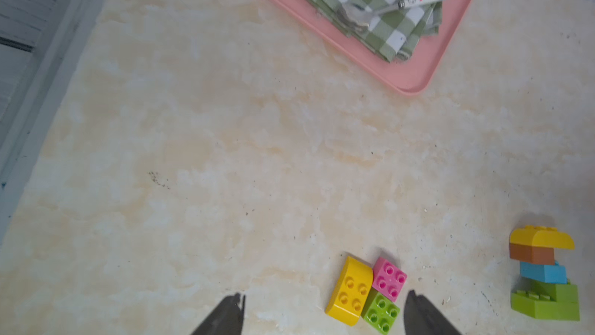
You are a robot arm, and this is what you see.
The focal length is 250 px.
Projected onto the approach axis, the distance from the fingertips to the yellow brick at (352, 288) comes to 0.12 meters.
To bring the tool in line with the yellow brick at (352, 288), nudge it right.
Counting only the direction the gripper points, the pink brick at (389, 277) is ahead of the jaw tips by 0.13 meters.
Relative to the end effector, the pink brick at (389, 277) falls on the right.
